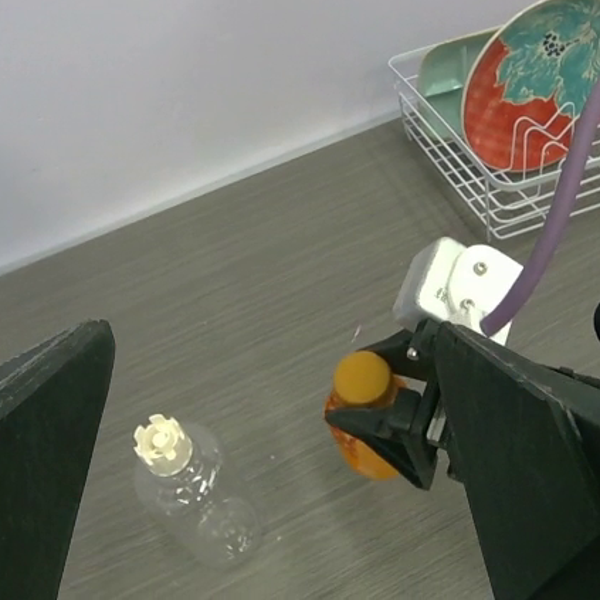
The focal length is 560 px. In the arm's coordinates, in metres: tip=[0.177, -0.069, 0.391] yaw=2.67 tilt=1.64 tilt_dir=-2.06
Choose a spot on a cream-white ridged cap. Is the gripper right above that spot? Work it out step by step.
Cream-white ridged cap: at (163, 447)
Going straight down, the gripper lands: below the picture
Offset right in the picture ≈ -0.107 m
Offset up in the picture ≈ 0.069 m
Picture right, in the arm's axes = (cos(yaw), sin(yaw)) = (cos(2.67), sin(2.67)) = (-0.891, 0.454)
Picture up, in the arm's axes = (-sin(yaw), cos(yaw)) = (-0.454, -0.891)
Move = offset right * picture right + offset up * picture up = -0.107 * (-0.891, 0.454) + 0.069 * (-0.454, -0.891) = (0.064, -0.110) m
New position = tip + move = (0.177, -0.069) + (0.064, -0.110) = (0.241, -0.179) m
Length of the move = sqrt(0.064^2 + (-0.110)^2) = 0.127 m
Lined up (within 0.02 m)? 0.127 >= 0.02, so no
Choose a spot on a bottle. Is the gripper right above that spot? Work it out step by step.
Bottle: at (189, 487)
Going straight down, the gripper lands: below the picture
Offset right in the picture ≈ -0.101 m
Offset up in the picture ≈ 0.060 m
Picture right, in the arm's axes = (cos(yaw), sin(yaw)) = (cos(2.67), sin(2.67)) = (-0.891, 0.454)
Picture up, in the arm's axes = (-sin(yaw), cos(yaw)) = (-0.454, -0.891)
Move = offset right * picture right + offset up * picture up = -0.101 * (-0.891, 0.454) + 0.060 * (-0.454, -0.891) = (0.063, -0.099) m
New position = tip + move = (0.177, -0.069) + (0.063, -0.099) = (0.240, -0.168) m
Length of the move = sqrt(0.063^2 + (-0.099)^2) = 0.117 m
Lined up (within 0.02 m)? 0.117 >= 0.02, so no
